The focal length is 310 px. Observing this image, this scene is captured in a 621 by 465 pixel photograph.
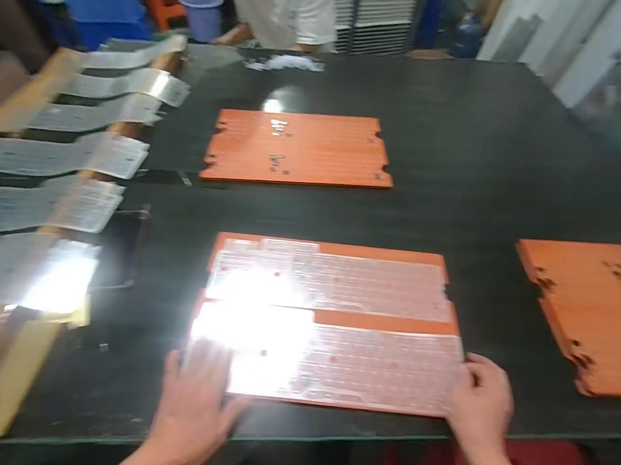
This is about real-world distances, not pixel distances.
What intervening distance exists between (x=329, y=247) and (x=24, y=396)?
1.627 feet

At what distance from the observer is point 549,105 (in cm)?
102.3

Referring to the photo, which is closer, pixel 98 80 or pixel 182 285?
pixel 182 285

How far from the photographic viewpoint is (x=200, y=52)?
102.6 cm

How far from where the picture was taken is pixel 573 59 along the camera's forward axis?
163.7 centimetres

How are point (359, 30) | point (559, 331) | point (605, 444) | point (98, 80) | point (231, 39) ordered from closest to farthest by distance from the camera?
point (559, 331), point (98, 80), point (605, 444), point (231, 39), point (359, 30)

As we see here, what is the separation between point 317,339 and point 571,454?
0.640m

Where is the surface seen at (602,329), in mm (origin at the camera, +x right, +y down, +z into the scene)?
(481, 160, 504)

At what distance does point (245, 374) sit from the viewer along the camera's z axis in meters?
0.430

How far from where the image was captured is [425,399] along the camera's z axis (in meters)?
0.436

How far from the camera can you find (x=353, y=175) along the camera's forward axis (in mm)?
712

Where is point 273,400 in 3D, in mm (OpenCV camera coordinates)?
(-51, 233, 422)

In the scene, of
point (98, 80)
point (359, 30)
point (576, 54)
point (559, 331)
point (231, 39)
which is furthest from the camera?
point (359, 30)

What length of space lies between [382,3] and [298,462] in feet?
7.649

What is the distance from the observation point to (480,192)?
3.403ft

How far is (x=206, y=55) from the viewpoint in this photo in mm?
1030

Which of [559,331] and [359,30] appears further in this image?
[359,30]

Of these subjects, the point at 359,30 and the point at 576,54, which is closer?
the point at 576,54

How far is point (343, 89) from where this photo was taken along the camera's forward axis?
1.200 meters

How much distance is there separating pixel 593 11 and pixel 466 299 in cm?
162.4

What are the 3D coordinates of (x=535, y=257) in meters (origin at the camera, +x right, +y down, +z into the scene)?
(0.428, 0.047, 0.582)

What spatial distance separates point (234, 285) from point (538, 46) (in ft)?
6.936

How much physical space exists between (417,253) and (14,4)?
4.497ft
